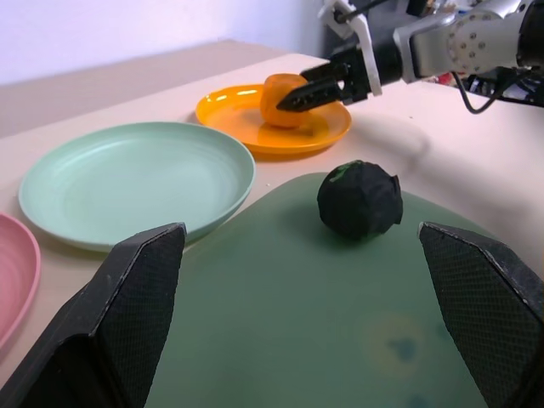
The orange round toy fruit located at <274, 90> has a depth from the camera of 39.1 centimeters.
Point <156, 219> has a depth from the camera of 27.2 centimeters.
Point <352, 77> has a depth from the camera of 36.9 centimeters.
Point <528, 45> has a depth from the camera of 28.0 centimeters.
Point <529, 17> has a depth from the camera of 27.5 centimeters.
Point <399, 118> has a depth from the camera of 47.5 centimeters.
